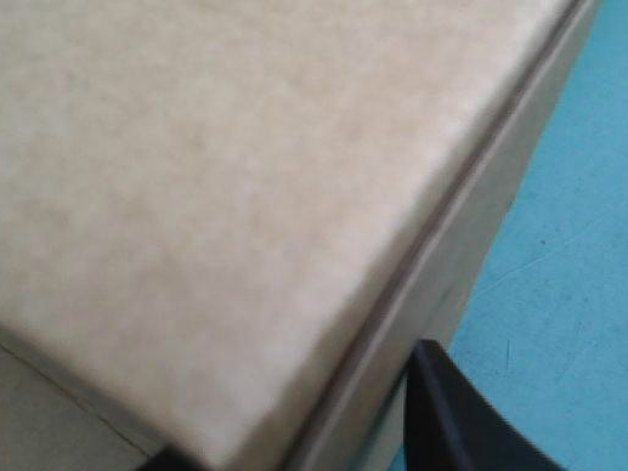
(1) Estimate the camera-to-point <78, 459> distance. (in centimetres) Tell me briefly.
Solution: Point <78, 459> is at a depth of 24.4cm.
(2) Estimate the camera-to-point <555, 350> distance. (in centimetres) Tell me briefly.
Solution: Point <555, 350> is at a depth of 25.4cm.
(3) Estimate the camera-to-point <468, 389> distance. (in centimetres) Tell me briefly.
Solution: Point <468, 389> is at a depth of 9.7cm.
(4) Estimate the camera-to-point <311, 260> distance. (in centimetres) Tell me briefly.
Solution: Point <311, 260> is at a depth of 8.9cm.
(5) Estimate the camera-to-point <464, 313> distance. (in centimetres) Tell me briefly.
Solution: Point <464, 313> is at a depth of 26.3cm.
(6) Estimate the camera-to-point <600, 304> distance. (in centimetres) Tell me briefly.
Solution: Point <600, 304> is at a depth of 26.0cm.
